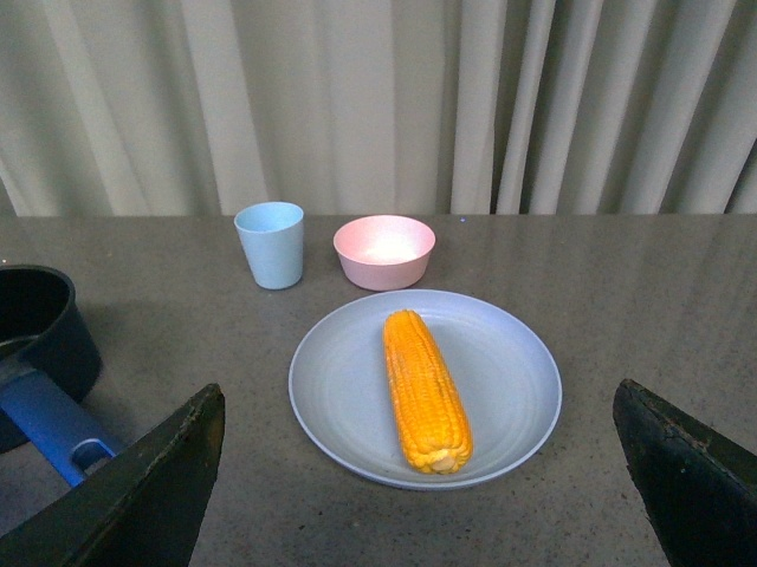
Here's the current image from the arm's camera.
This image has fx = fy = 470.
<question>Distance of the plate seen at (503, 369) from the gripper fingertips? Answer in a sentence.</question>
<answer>The straight-line distance between the gripper tips and the plate seen at (503, 369) is 338 millimeters.</answer>
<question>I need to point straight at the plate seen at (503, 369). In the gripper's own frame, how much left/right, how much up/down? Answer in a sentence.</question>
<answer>In the tool frame, pointing the fingers straight at the plate seen at (503, 369) calls for a shift of 102 millimeters to the right and 202 millimeters down.</answer>
